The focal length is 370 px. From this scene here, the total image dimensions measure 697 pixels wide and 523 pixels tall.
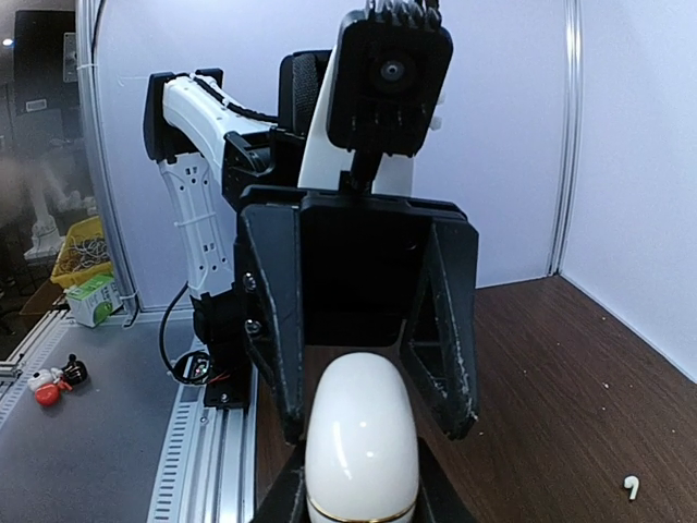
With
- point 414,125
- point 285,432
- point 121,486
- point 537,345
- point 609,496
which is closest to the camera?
point 285,432

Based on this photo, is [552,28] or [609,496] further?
[552,28]

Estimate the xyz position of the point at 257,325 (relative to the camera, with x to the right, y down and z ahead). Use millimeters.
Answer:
(-38, 26, 142)

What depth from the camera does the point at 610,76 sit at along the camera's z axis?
57.6 centimetres

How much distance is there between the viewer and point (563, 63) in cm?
66.7

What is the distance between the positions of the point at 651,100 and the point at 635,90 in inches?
1.80

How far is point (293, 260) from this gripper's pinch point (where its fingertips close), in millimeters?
62

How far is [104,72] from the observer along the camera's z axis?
1.698 feet

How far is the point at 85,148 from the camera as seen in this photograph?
555mm

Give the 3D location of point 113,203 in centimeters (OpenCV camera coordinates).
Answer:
(-47.5, -11.1, 62.1)

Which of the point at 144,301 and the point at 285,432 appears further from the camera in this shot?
the point at 144,301

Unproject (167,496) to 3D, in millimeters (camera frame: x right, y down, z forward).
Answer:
(-220, 280, 335)

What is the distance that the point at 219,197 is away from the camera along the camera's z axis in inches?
18.75

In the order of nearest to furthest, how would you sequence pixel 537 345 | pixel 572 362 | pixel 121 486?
pixel 121 486 → pixel 572 362 → pixel 537 345

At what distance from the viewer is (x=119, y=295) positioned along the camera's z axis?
2.369 feet

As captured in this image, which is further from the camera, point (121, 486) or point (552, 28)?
point (552, 28)

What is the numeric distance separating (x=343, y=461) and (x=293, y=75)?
21.2 centimetres

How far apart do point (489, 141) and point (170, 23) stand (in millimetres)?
668

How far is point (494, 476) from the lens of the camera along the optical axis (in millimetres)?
361

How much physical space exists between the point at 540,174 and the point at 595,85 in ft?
0.823

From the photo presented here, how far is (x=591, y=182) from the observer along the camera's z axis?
0.704m

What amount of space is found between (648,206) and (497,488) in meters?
0.579

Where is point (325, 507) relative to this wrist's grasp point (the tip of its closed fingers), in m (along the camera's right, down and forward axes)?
(-0.007, -0.004, -0.029)

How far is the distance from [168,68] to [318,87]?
1.769 feet

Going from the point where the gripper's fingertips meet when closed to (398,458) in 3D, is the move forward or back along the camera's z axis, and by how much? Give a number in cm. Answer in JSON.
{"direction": "back", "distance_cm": 2.0}

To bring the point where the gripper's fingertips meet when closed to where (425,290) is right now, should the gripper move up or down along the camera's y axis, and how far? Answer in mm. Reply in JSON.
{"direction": "up", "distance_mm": 42}

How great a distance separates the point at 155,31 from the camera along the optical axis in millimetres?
510
